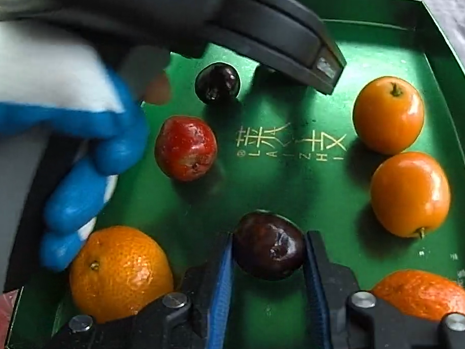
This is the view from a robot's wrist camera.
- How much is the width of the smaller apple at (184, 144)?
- 3.2 cm
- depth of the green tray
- 17.0 cm
